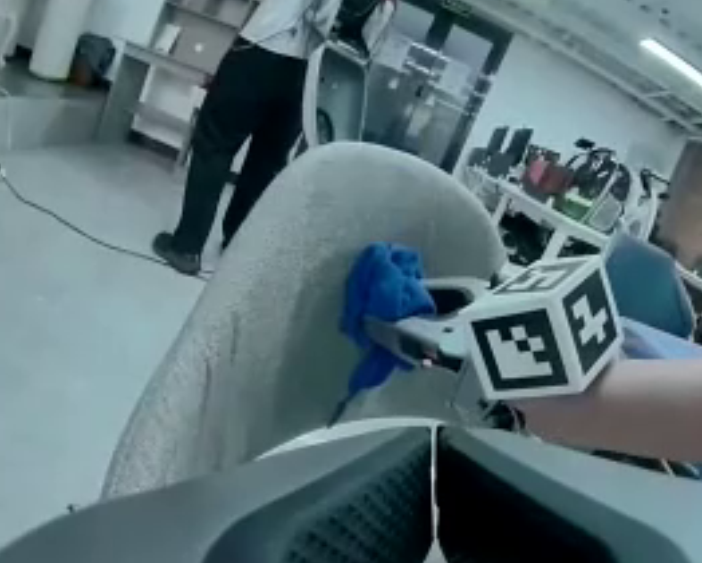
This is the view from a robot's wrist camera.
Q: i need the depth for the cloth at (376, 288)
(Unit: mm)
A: 340 millimeters
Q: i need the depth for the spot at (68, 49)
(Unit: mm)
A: 2499 millimeters
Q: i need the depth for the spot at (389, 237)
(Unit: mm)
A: 377 millimeters
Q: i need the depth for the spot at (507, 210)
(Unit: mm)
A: 3456 millimeters
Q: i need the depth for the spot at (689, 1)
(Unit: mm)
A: 2261 millimeters
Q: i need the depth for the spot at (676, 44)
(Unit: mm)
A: 2867 millimeters
